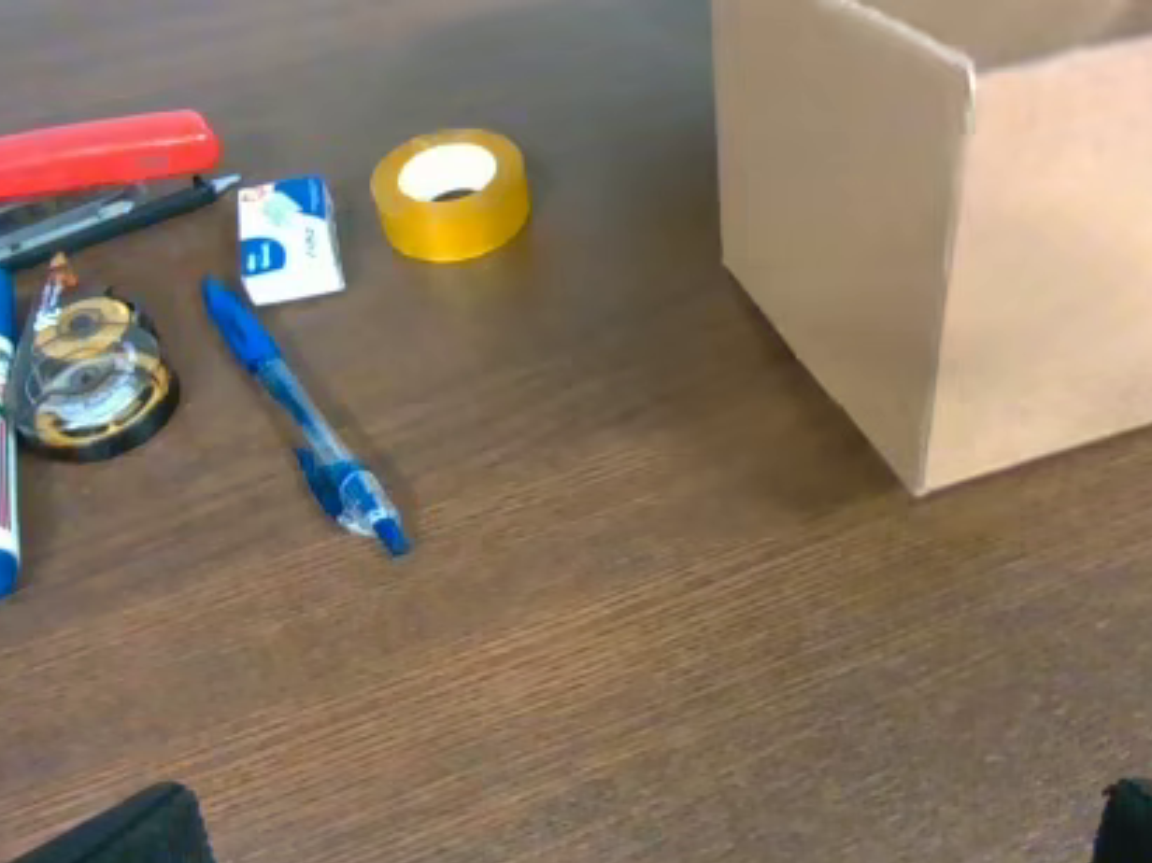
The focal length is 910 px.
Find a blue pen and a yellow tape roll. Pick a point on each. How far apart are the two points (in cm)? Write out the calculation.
Blue pen: pixel (346, 488), depth ≈ 25.4 cm
Yellow tape roll: pixel (452, 191), depth ≈ 32.0 cm
Offset in the image plane ≈ 10.7 cm
Depth offset = 32.0 - 25.4 = 6.6 cm
Straight-line distance = √(offset in the image plane² + depth offset²) = √(10.7² + 6.6²) = 12.6 cm
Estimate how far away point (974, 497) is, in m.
0.255
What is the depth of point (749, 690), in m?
0.223
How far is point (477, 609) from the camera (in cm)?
23.9
